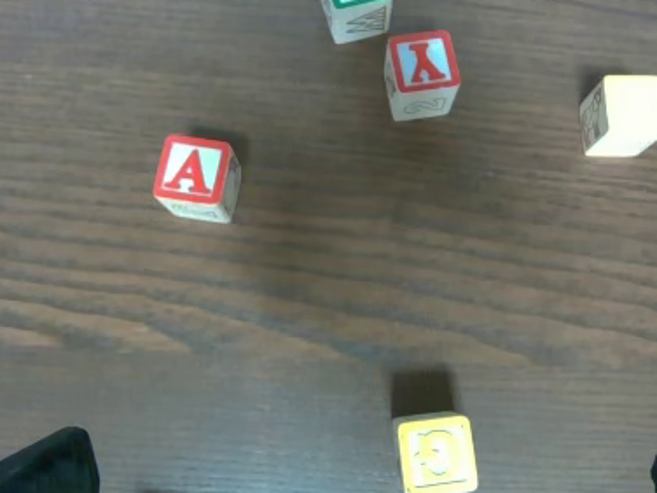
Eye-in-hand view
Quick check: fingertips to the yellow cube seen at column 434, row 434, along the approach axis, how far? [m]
0.107 m forward.
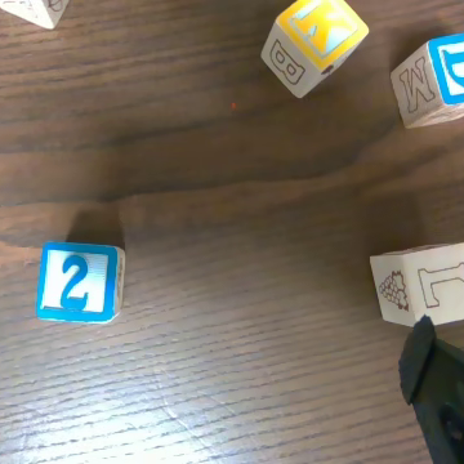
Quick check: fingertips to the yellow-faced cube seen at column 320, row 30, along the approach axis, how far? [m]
0.126 m forward.
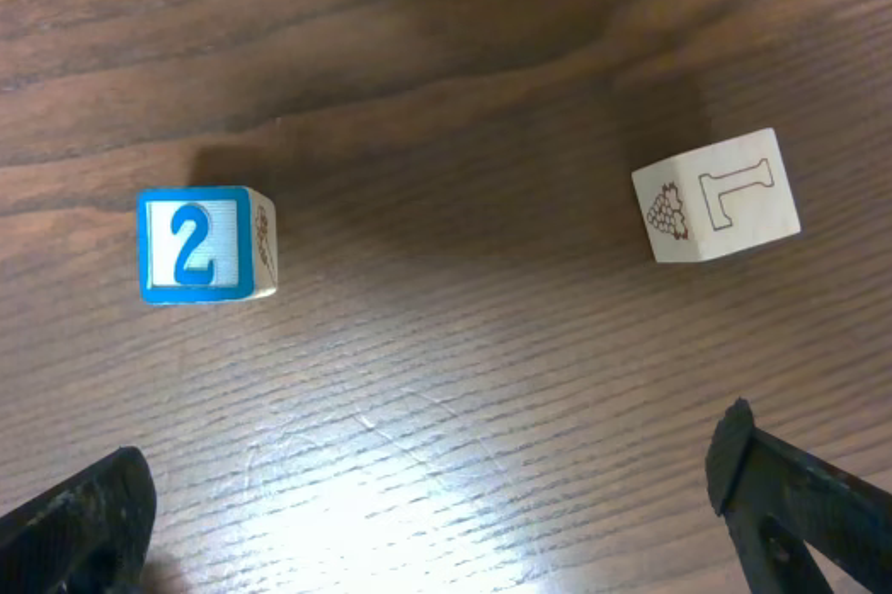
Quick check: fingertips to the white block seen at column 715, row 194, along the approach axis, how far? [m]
0.077 m forward.
